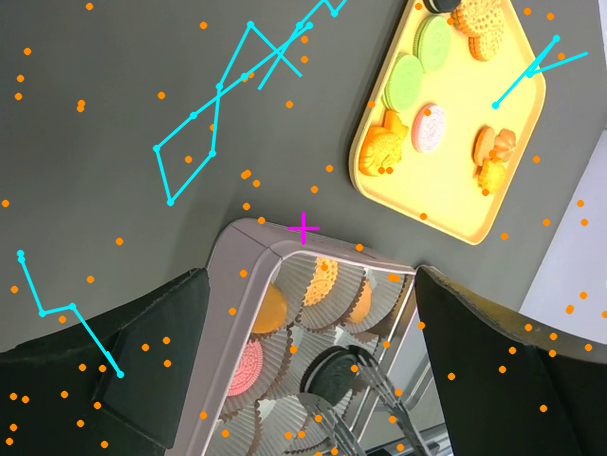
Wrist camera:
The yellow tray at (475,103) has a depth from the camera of 38.4 centimetres.
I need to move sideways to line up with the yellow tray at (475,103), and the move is 17.0 centimetres to the right.
